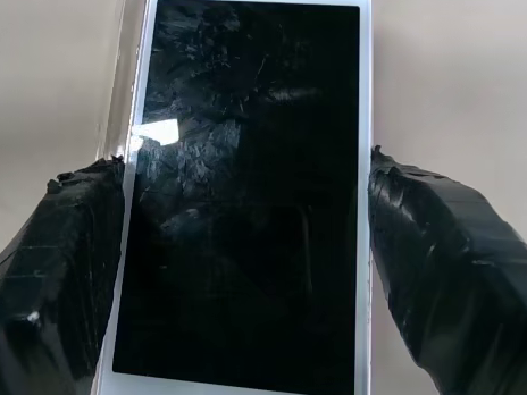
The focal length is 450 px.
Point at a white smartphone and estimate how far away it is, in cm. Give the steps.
Pixel: (240, 317)
Edge pixels: (125, 179), (367, 180)
Apparent size = √((367 − 125)² + (180 − 179)²) = 242 px
True size ≈ 5.2 cm
Distance = focal length × true size ÷ apparent size = 450 × 5.2 ÷ 242 = 9.7 cm
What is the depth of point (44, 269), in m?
0.060
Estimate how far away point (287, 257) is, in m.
0.092
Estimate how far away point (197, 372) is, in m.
0.088
